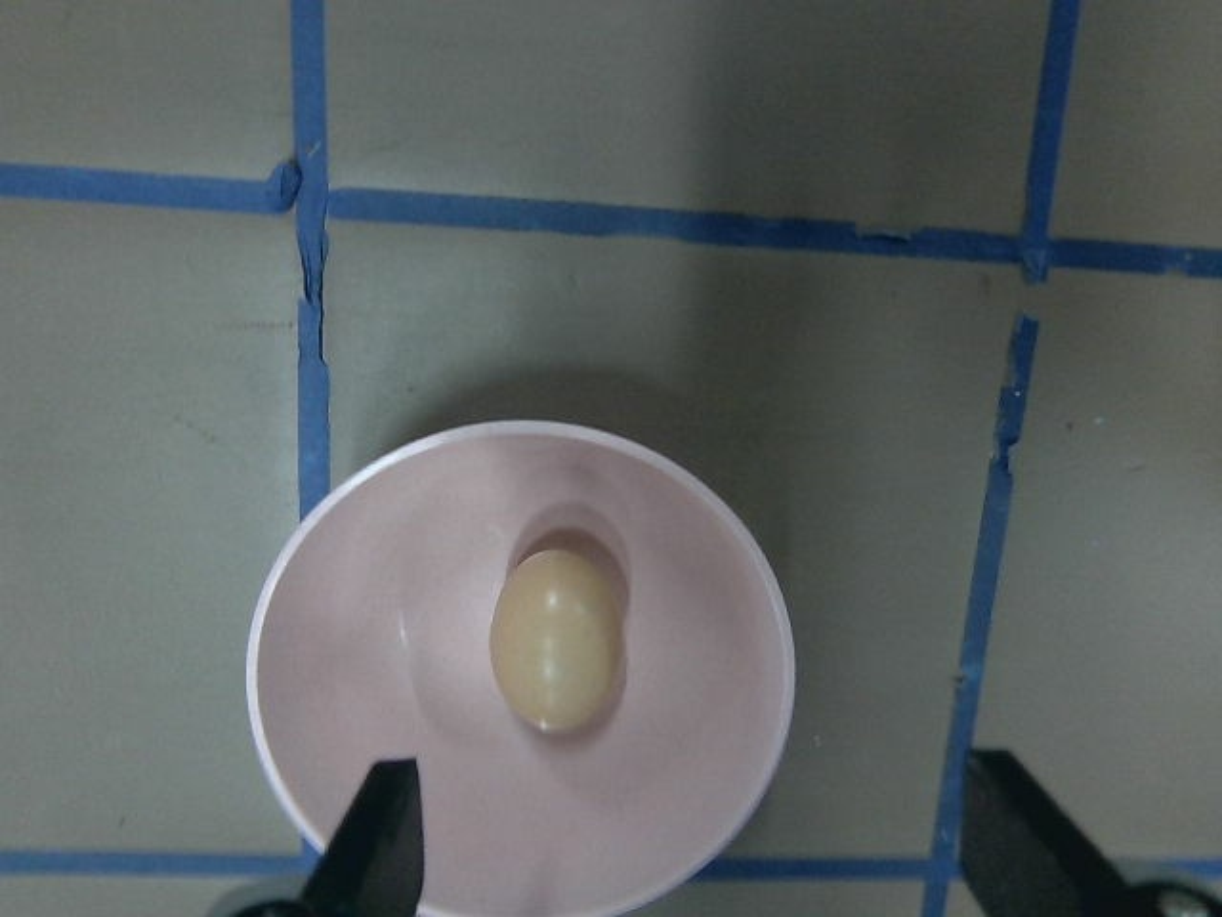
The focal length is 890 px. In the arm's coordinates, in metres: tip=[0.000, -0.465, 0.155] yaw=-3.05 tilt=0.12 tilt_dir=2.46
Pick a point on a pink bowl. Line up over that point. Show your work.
Pink bowl: pixel (367, 663)
Going straight down, the gripper lands at: (620, 552)
Error right in the picture ~ -0.083 m
Error up in the picture ~ -0.031 m
Picture right, in the arm's axes = (cos(yaw), sin(yaw)) = (cos(-3.05), sin(-3.05)) = (-0.996, -0.091)
Picture up, in the arm's axes = (-sin(yaw), cos(yaw)) = (0.091, -0.996)
Move = error right * picture right + error up * picture up = -0.083 * (-0.996, -0.091) + (-0.031) * (0.091, -0.996) = (0.080, 0.038) m
Goal = tip + move = (0.000, -0.465) + (0.080, 0.038) = (0.080, -0.427) m
Length of the move = sqrt(0.080**2 + 0.038**2) = 0.089 m
Lined up to begin with (within 0.02 m)? 0.089 >= 0.02, so no
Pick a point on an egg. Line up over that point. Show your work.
Egg: pixel (558, 619)
Going straight down, the gripper lands at: (620, 552)
Error right in the picture ~ -0.021 m
Error up in the picture ~ -0.013 m
Picture right, in the arm's axes = (cos(yaw), sin(yaw)) = (cos(-3.05), sin(-3.05)) = (-0.996, -0.091)
Picture up, in the arm's axes = (-sin(yaw), cos(yaw)) = (0.091, -0.996)
Move = error right * picture right + error up * picture up = -0.021 * (-0.996, -0.091) + (-0.013) * (0.091, -0.996) = (0.020, 0.015) m
Goal = tip + move = (0.000, -0.465) + (0.020, 0.015) = (0.020, -0.450) m
Length of the move = sqrt(0.020**2 + 0.015**2) = 0.025 m
Lined up to begin with (within 0.02 m)? 0.025 >= 0.02, so no
